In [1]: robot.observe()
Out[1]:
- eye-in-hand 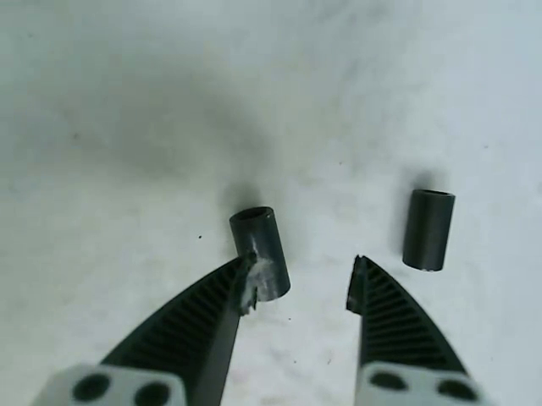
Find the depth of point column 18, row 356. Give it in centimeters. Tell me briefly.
Close to 14.7 centimeters.
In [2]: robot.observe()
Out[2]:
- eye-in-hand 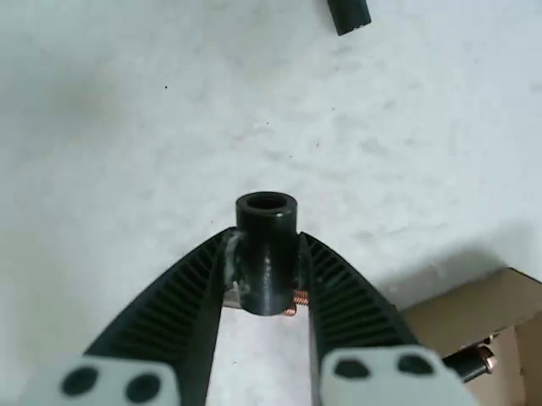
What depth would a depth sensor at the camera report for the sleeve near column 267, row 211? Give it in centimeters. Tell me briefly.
It's 12.2 centimeters away.
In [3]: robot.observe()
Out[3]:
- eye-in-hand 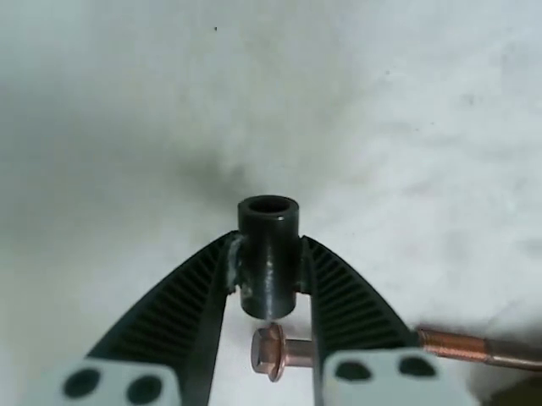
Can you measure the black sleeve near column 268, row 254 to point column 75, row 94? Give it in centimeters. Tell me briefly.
The distance is about 9.1 centimeters.
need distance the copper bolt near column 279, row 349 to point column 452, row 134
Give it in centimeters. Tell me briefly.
The distance is about 10.8 centimeters.
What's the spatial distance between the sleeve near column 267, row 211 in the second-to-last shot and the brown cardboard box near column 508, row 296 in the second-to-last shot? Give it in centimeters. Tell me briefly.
22.3 centimeters or so.
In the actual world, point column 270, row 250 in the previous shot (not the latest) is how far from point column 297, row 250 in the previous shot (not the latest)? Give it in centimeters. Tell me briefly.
Approximately 1.1 centimeters.
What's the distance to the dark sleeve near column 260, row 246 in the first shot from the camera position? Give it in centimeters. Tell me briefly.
It's about 14.5 centimeters away.
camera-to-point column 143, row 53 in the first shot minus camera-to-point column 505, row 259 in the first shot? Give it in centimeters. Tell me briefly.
Looks like -7.6 centimeters.
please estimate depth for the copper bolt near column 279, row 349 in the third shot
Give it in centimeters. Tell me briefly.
Somewhere near 15.1 centimeters.
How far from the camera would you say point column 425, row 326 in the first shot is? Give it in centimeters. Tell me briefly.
Close to 9.3 centimeters.
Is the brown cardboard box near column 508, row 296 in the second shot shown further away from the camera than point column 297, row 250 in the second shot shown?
yes
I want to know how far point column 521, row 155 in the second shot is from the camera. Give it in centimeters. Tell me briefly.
I'd say 26.6 centimeters.
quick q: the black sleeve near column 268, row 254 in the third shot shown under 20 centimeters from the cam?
yes
